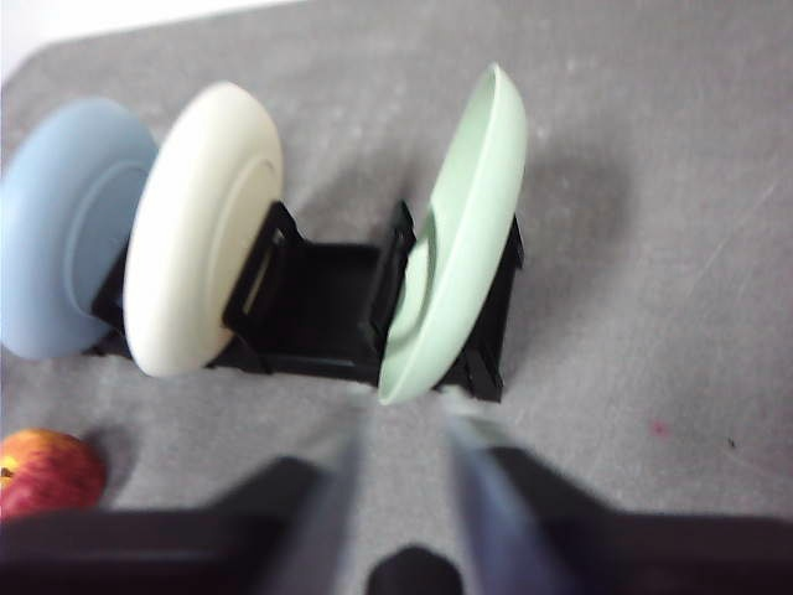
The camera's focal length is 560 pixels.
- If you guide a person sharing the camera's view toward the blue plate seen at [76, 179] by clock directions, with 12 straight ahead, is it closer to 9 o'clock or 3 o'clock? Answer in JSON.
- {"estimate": "9 o'clock"}
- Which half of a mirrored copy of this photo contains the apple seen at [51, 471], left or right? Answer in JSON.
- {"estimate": "right"}
